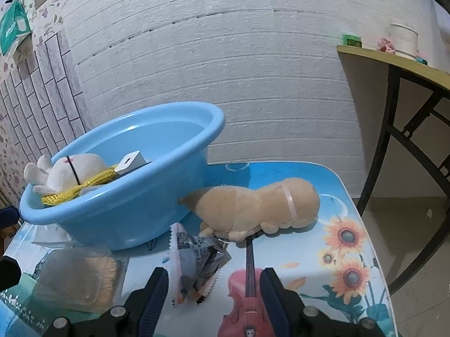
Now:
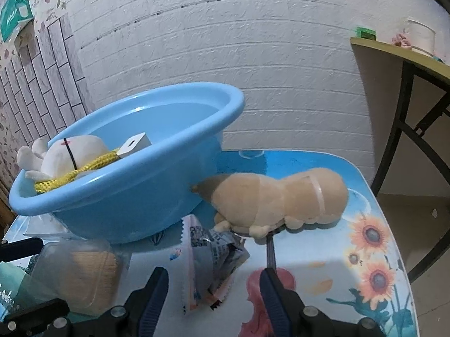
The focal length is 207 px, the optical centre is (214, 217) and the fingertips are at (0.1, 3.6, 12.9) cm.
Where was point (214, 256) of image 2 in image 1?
[196, 257]
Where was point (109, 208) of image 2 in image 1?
[110, 218]
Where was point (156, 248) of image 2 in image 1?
[150, 253]
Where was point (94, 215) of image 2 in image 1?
[96, 224]
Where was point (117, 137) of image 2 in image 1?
[113, 153]
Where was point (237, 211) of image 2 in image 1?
[218, 219]
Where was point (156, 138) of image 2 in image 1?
[150, 156]
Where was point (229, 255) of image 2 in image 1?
[211, 257]
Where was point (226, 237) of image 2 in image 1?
[208, 241]
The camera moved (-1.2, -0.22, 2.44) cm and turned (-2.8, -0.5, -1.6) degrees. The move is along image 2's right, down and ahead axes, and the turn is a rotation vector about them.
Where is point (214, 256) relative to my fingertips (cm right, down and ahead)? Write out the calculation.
Match in image 1: (196, 257)
Lens distortion: small
Corrected for the turn = (196, 257) rotated by (2.8, 0.5, 1.6) degrees = (197, 246)
Disparity in x = 197 − 214 = -17 px
Pixels from centre = 197 − 214 = -17 px
Depth = (focal length × move right − pixels from centre × move ahead) / disparity = (207 × (-1.2) − (-17) × 2.44) / (-17) = (-248.4 − (-41.48)) / (-17) = -206.92 / (-17) = 12.2 cm
Right of the camera = (x − centre x) × depth / focal length = (214 − 214) × 12.2 / 207 = 0.0 cm
Down from the camera = (y − centre y) × depth / focal length = (256 − 217) × 12.2 / 207 = 2.3 cm
From the fingertips = (right, down, depth) − fingertips = (0.0, 2.3, 12.2) − (0.1, 3.6, 12.9) = (-0.1, -1.3, -0.7) cm
Would closing now pinch that exact spot? maybe
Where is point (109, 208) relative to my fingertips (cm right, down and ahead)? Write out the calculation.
Match in image 1: (110, 218)
Lens distortion: too large to triangulate
Depth ≈ 12.4 cm
Right of the camera ≈ -6.9 cm
Down from the camera ≈ -0.6 cm
From the fingertips = (right, down, depth) − fingertips = (-6.9, -0.6, 12.4) − (0.1, 3.6, 12.9) = (-7.0, -4.2, -0.5) cm
Would closing now pinch that exact spot? no
